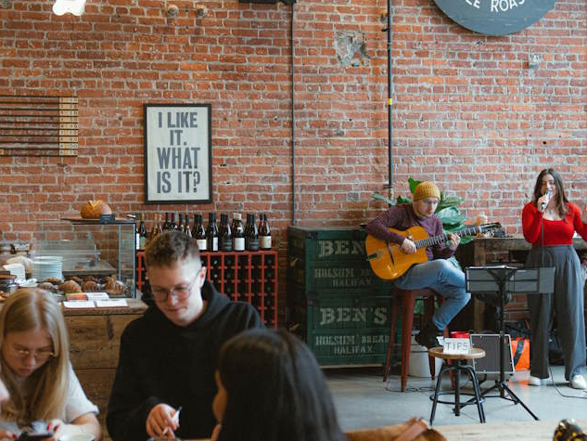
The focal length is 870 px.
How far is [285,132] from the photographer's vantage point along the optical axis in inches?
310

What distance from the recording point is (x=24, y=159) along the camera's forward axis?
7397 millimetres

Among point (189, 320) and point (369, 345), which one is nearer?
point (189, 320)

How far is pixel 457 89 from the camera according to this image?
26.9ft

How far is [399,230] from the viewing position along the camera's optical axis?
23.9ft

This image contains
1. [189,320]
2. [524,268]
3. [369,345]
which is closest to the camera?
[189,320]

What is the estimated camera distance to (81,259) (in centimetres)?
679

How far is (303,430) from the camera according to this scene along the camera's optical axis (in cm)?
147

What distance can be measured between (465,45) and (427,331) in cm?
278

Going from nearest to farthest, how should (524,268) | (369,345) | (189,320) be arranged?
(189,320) → (524,268) → (369,345)

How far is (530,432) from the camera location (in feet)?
9.25

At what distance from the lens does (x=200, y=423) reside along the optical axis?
3.03 meters

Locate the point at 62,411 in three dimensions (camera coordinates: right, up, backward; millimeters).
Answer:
(-740, -611, -2832)

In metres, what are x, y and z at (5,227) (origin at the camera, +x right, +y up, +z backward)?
(-2.43, -0.06, -7.35)

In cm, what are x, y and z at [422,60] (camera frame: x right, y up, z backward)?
(120, 149, -811)

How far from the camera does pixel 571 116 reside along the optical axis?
845 cm

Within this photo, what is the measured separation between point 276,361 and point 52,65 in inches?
254

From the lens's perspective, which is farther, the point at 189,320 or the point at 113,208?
the point at 113,208

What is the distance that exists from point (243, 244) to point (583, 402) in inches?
117

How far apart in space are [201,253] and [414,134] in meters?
2.35

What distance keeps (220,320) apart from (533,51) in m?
6.22

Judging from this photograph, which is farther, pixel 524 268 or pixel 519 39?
pixel 519 39

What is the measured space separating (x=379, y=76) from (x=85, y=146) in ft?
8.97
